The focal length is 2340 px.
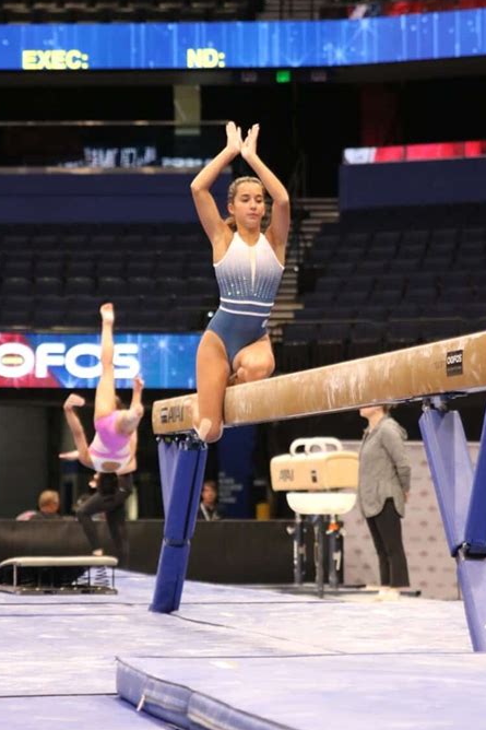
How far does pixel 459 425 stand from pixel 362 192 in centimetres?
2947

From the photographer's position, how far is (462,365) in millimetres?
5961

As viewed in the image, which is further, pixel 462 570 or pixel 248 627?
pixel 248 627

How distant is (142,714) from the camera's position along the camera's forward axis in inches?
190

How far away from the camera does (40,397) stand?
1132 inches

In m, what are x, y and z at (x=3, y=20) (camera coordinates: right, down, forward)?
(-3.69, -5.32, 36.17)

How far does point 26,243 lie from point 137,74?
238 inches

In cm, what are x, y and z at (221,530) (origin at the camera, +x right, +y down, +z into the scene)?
(-22, 164, 2317)

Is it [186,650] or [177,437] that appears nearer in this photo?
[186,650]

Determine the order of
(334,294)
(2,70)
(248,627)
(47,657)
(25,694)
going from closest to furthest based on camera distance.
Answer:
(25,694), (47,657), (248,627), (334,294), (2,70)

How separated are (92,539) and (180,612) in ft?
24.8

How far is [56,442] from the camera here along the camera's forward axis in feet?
102

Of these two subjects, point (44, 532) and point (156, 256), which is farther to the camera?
point (156, 256)

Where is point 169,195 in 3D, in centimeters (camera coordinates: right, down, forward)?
(-106, -246, 3396)

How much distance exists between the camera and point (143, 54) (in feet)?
118

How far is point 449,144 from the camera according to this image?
35227mm

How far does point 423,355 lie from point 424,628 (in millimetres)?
2509

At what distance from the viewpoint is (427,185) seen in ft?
116

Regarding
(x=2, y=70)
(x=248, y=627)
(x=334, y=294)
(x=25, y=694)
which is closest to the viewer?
(x=25, y=694)

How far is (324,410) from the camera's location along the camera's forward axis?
7703 millimetres

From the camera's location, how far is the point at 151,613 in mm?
9668

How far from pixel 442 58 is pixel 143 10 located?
186 inches

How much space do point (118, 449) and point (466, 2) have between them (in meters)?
20.2
